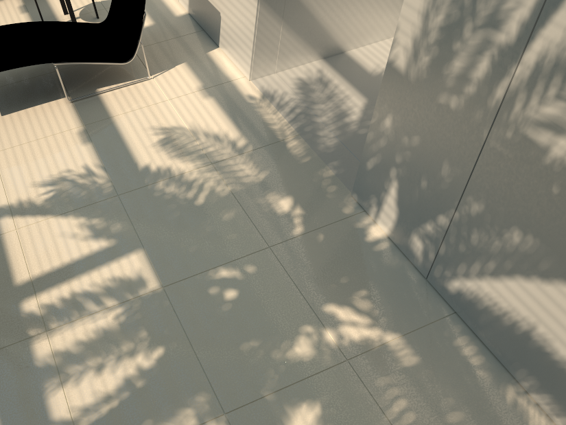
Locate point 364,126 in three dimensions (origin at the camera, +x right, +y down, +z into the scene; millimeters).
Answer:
(712, -730, 5452)

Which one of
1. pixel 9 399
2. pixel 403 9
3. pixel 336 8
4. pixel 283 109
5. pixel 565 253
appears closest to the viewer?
pixel 565 253

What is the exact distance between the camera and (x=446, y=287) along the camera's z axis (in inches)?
153

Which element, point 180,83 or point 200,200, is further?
point 180,83

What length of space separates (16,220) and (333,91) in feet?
10.0

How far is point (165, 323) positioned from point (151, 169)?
170 cm

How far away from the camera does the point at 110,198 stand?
4.91 meters

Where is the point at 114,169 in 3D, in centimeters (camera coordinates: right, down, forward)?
(-142, -35, 518)

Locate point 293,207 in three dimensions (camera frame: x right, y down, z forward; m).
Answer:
(0.08, -0.03, 4.69)

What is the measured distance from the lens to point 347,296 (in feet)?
13.1

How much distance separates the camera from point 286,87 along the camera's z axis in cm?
601

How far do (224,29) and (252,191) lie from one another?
2314mm

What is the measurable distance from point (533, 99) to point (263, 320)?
1995 millimetres

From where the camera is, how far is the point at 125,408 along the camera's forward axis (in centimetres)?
341

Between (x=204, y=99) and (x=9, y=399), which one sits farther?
(x=204, y=99)

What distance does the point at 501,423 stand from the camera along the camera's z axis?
322 cm

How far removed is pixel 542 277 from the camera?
3.19m

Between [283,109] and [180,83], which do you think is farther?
[180,83]

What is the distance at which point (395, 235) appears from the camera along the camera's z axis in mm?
4310

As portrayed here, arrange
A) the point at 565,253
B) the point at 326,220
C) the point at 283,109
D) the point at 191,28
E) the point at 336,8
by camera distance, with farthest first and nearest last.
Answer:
the point at 191,28, the point at 336,8, the point at 283,109, the point at 326,220, the point at 565,253

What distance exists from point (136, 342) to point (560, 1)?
2.95 metres

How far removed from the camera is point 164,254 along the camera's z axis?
4378mm

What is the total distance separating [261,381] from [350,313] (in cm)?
77
